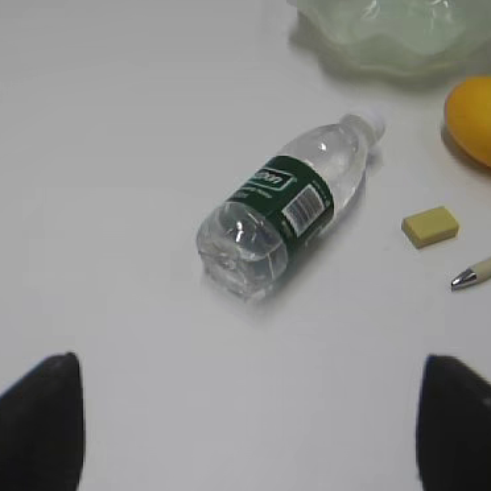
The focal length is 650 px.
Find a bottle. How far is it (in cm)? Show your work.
Pixel: (300, 192)
Opposite edges: (265, 165), (325, 226)
Size in pixels = √((325 − 265)² + (226 − 165)²) = 86 px
Actual size ≈ 5.6 cm
Depth = focal length × actual size / size in pixels = 650 × 5.6 / 86 = 42.3 cm
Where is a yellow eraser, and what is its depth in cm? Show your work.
Pixel: (434, 225)
Opposite edges: (406, 234), (454, 219)
Size in pixels = √((454 − 406)² + (234 − 219)²) = 50 px
Actual size ≈ 3.5 cm
Depth = focal length × actual size / size in pixels = 650 × 3.5 / 50 = 45.5 cm
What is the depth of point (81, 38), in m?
0.627
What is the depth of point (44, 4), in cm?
67.1
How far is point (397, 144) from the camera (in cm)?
51.9
